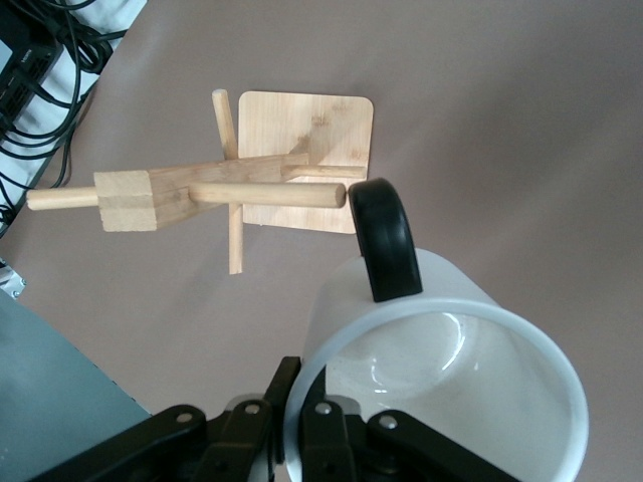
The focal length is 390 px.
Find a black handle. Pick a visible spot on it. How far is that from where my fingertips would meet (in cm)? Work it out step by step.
Where the fingertips would meet: at (300, 392), depth ≈ 16.4 cm
Black handle: at (386, 240), depth ≈ 11.7 cm
Ahead = object depth - fingertip depth = 11.7 - 16.4 = -4.7 cm
Right of the fingertips ≈ 2.9 cm
Down from the fingertips ≈ -6.4 cm
Straight-line distance = √(ahead² + right² + down²) = √((-4.7)² + 2.9² + (-6.4)²) = 8.5 cm
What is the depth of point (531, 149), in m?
0.438
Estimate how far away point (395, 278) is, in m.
0.118
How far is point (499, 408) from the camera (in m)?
0.165
